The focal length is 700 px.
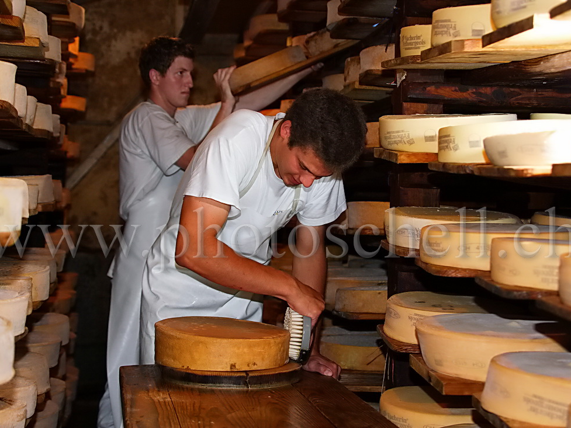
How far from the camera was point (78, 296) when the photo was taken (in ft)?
20.6

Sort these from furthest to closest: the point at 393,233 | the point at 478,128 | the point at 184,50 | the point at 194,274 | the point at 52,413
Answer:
the point at 184,50
the point at 52,413
the point at 194,274
the point at 393,233
the point at 478,128

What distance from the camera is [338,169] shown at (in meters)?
2.54

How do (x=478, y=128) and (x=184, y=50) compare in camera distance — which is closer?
(x=478, y=128)

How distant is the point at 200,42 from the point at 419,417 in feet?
14.3

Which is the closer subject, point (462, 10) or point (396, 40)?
point (462, 10)

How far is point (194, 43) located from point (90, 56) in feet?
2.88

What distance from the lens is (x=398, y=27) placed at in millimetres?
3082

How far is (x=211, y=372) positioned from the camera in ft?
7.36

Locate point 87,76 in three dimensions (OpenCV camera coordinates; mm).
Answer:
(-1796, -1254, 6386)

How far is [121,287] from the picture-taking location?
4046 millimetres

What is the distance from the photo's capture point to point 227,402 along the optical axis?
7.00 feet

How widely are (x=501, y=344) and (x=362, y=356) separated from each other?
5.54 feet

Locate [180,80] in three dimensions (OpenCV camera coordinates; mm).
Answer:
(-647, -823, 4321)

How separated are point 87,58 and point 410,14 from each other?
364cm

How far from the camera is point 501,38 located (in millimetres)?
1880

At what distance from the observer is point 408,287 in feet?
10.3

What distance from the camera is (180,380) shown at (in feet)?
7.54

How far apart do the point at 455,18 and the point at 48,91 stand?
2701 millimetres

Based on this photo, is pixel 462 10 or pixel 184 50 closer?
pixel 462 10

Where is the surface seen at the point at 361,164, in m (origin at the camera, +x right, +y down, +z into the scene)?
(0.42, -0.27, 3.89)

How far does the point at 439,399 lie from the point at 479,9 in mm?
1370

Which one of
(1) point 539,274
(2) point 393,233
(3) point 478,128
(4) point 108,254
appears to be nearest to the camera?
(1) point 539,274
